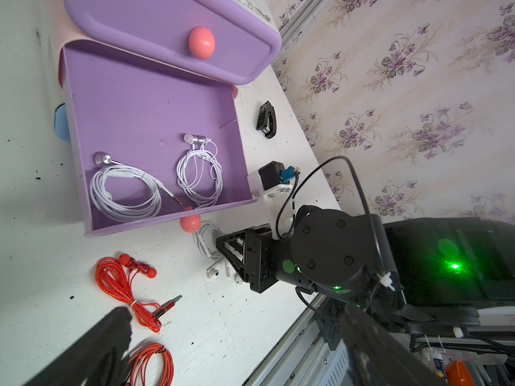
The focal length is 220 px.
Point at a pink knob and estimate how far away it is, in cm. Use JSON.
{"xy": [200, 37], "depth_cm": 18.9}
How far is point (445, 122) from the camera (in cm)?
57.3
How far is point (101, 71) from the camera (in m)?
0.230
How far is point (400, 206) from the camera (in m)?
0.664
